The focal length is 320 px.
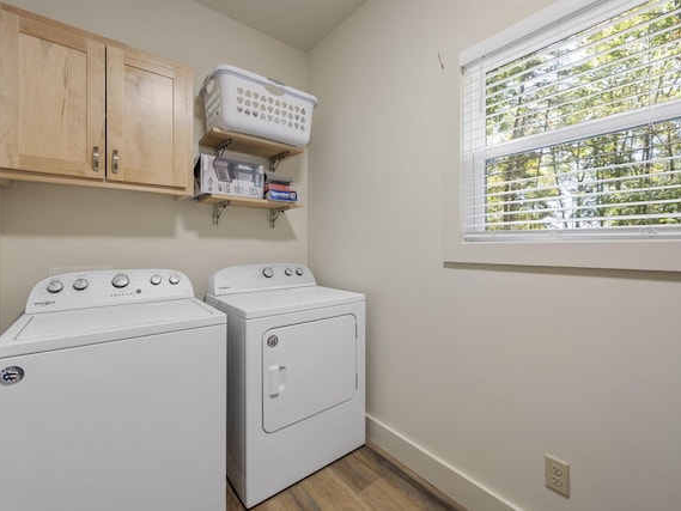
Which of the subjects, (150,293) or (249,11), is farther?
(249,11)

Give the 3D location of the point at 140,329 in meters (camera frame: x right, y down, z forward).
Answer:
(-0.68, 0.25, 1.11)

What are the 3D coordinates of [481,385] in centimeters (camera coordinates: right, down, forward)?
(60, 55, 138)

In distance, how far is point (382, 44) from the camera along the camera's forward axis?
1.80m

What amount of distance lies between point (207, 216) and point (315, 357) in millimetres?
1104

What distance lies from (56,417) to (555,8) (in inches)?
83.1

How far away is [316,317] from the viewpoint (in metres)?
1.58

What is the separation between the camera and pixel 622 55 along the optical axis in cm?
105

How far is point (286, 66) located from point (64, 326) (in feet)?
6.84

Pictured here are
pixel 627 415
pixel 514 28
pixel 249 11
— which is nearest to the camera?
pixel 627 415

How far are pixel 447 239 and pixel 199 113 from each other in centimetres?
161

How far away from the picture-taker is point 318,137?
230 cm

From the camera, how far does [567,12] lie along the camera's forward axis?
1123mm

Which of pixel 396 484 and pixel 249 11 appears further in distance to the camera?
pixel 249 11

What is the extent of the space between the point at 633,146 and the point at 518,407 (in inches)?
39.4

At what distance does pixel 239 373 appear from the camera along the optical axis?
140 centimetres

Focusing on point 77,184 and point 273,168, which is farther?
point 273,168

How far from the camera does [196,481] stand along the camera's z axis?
123 centimetres

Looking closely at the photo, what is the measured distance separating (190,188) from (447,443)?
1754 millimetres

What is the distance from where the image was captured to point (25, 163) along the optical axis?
128 cm

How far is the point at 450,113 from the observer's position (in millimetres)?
1457

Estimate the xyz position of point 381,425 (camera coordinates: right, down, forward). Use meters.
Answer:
(0.23, 0.95, 1.81)

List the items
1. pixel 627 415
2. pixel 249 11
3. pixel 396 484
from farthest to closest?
pixel 249 11
pixel 396 484
pixel 627 415
